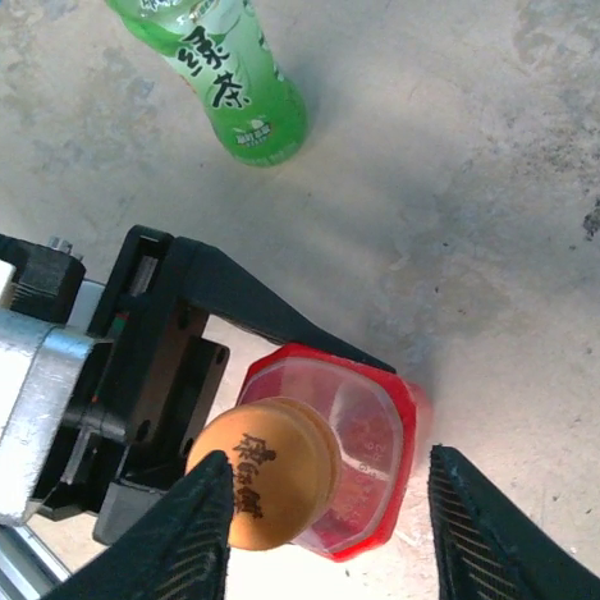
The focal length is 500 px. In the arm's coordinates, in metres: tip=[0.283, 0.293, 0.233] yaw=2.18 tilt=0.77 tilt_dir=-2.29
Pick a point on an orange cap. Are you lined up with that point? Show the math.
Orange cap: pixel (279, 447)
Where the gripper would land, going straight down: (375, 461)
Gap right in the image ≈ -0.013 m
Gap up in the image ≈ 0.006 m
Image right, in the arm's axes = (cos(yaw), sin(yaw)) = (cos(2.18), sin(2.18)) = (-0.572, 0.820)
Image up, in the arm's axes = (-sin(yaw), cos(yaw)) = (-0.820, -0.572)
Move = gap right × image right + gap up × image up = -0.013 × (-0.572, 0.820) + 0.006 × (-0.820, -0.572) = (0.003, -0.014) m
Goal = tip + move = (0.283, 0.293) + (0.003, -0.014) = (0.286, 0.279) m
Distance to move = √(0.003² + (-0.014)²) = 0.014 m
Lined up (within 0.02 m)? 0.014 < 0.02, so yes
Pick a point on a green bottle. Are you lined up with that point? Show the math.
Green bottle: pixel (211, 39)
Where the gripper would land, going straight down: (375, 461)
Gap right in the image ≈ -0.082 m
Gap up in the image ≈ 0.205 m
Image right, in the arm's axes = (cos(yaw), sin(yaw)) = (cos(2.18), sin(2.18)) = (-0.572, 0.820)
Image up, in the arm's axes = (-sin(yaw), cos(yaw)) = (-0.820, -0.572)
Move = gap right × image right + gap up × image up = -0.082 × (-0.572, 0.820) + 0.205 × (-0.820, -0.572) = (-0.121, -0.184) m
Goal = tip + move = (0.283, 0.293) + (-0.121, -0.184) = (0.162, 0.109) m
Distance to move = √((-0.121)² + (-0.184)²) = 0.220 m
Lined up (within 0.02 m)? 0.220 ≥ 0.02, so no
